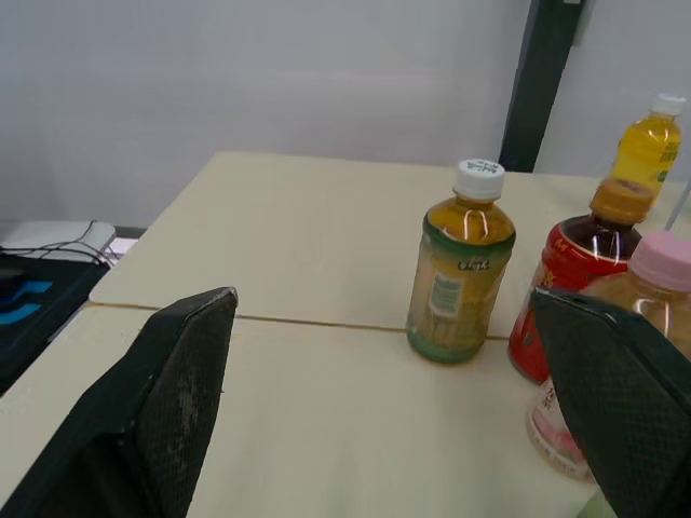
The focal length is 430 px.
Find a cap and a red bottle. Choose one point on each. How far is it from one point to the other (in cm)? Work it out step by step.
Cap: pixel (478, 177), depth ≈ 25.2 cm
Red bottle: pixel (591, 247), depth ≈ 25.4 cm
Offset in the image plane ≈ 8.1 cm
Depth offset = 25.4 − 25.2 = 0.2 cm
Distance = √(offset in the image plane² + depth offset²) = √(8.1² + 0.2²) = 8.1 cm
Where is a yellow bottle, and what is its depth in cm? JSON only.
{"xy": [651, 142], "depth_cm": 47.5}
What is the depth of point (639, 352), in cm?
6.6
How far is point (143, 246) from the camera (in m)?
0.456
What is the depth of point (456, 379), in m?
0.312
